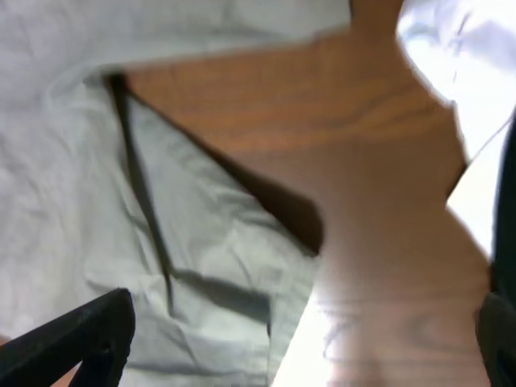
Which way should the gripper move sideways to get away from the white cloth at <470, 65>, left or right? Left.
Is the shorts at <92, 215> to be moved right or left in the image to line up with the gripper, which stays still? Right.
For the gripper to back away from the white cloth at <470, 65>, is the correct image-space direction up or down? Down.
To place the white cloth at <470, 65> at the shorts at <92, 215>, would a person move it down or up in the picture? Down.
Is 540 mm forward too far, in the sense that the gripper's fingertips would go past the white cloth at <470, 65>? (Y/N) Y.
